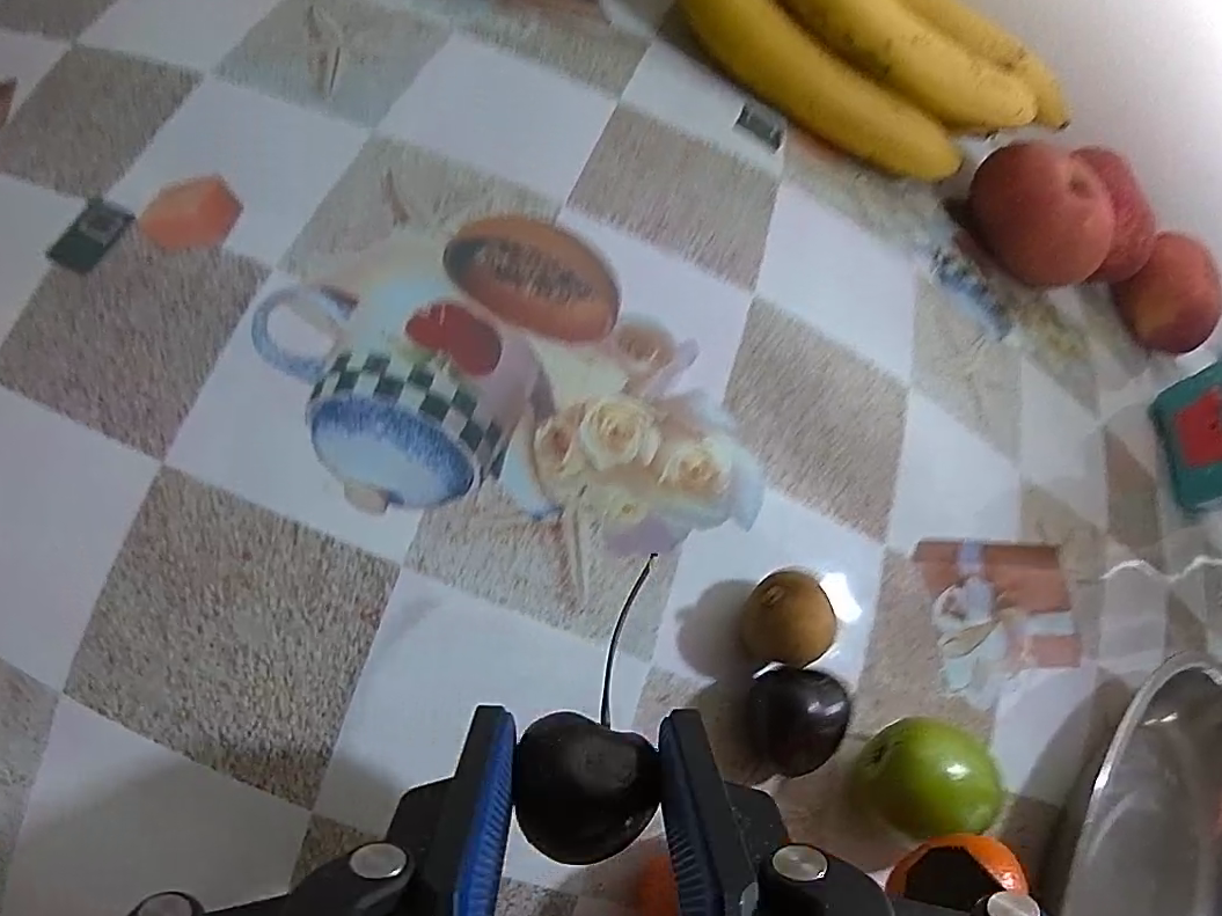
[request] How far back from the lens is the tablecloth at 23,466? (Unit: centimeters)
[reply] 14.1
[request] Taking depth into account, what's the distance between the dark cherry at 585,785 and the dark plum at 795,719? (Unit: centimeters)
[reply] 7.4
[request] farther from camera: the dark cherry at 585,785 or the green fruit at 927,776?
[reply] green fruit
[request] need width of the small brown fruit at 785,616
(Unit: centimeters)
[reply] 2.7
